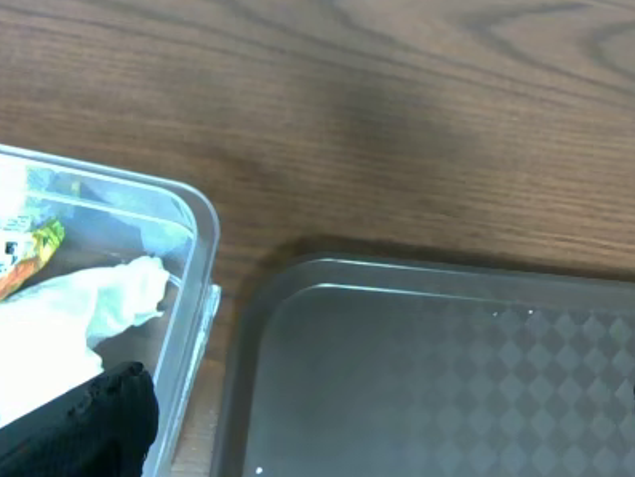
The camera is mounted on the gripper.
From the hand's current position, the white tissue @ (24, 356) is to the left.
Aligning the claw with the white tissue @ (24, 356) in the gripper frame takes 6.4 inches left and 3.5 inches down.
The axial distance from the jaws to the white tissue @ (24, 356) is 4.1 inches.
